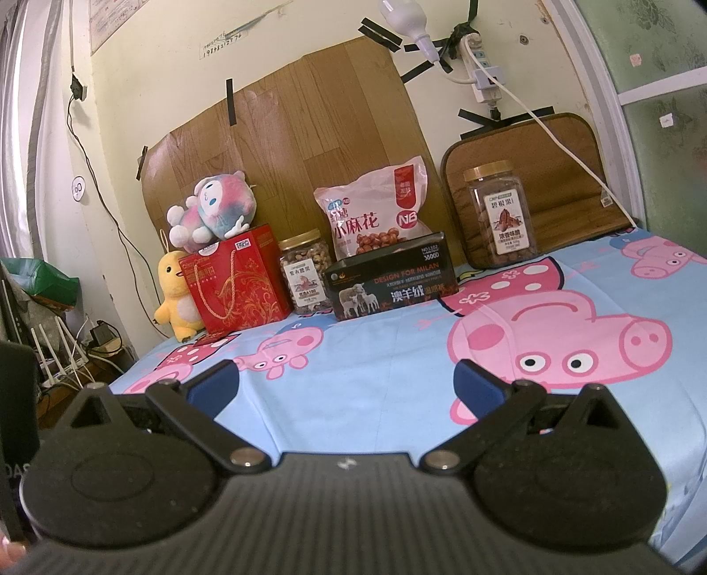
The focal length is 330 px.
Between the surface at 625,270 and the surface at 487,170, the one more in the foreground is the surface at 625,270.
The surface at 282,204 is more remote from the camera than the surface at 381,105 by 11.4 cm.
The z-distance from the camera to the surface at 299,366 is 40.7 cm.
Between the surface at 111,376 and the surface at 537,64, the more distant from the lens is the surface at 111,376.
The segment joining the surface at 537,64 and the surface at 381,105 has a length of 37.5 cm.
